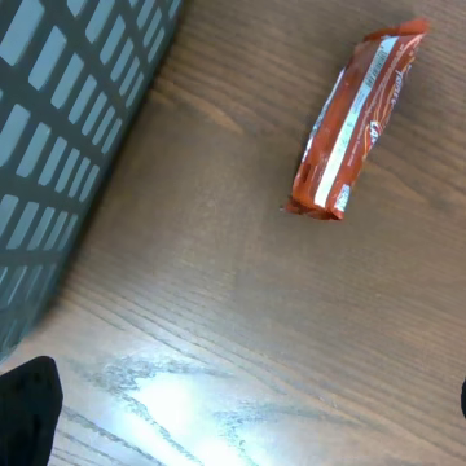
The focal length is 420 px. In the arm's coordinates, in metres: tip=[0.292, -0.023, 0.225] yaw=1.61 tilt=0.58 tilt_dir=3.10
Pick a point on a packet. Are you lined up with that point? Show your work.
Packet: pixel (352, 121)
Spot straight below the gripper: (243, 312)
Gap right in the image ≈ 0.080 m
Gap up in the image ≈ 0.142 m
Image right, in the arm's axes = (cos(yaw), sin(yaw)) = (cos(1.61), sin(1.61)) = (-0.039, 0.999)
Image up, in the arm's axes = (-sin(yaw), cos(yaw)) = (-0.999, -0.039)
Move = gap right × image right + gap up × image up = 0.080 × (-0.039, 0.999) + 0.142 × (-0.999, -0.039) = (-0.145, 0.074) m
New position = tip + move = (0.292, -0.023) + (-0.145, 0.074) = (0.147, 0.051) m
Length of the move = √((-0.145)² + 0.074²) = 0.163 m
Lined up (within 0.02 m)? 0.163 ≥ 0.02, so no
